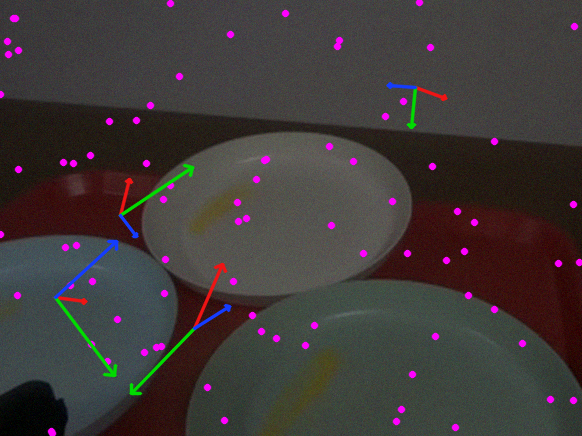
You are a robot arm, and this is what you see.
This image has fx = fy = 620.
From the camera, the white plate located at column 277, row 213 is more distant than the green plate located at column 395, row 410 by 0.153 m.
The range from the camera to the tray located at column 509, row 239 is 0.431 m.
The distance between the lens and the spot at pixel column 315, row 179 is 0.487 m.
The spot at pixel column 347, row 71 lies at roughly 0.602 m from the camera.
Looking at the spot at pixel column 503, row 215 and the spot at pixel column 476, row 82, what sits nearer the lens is the spot at pixel column 503, row 215.
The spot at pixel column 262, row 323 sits 0.348 m from the camera.
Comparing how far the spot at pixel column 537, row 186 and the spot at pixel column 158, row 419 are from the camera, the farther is the spot at pixel column 537, row 186.
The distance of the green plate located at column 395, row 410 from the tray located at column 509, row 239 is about 0.179 m.
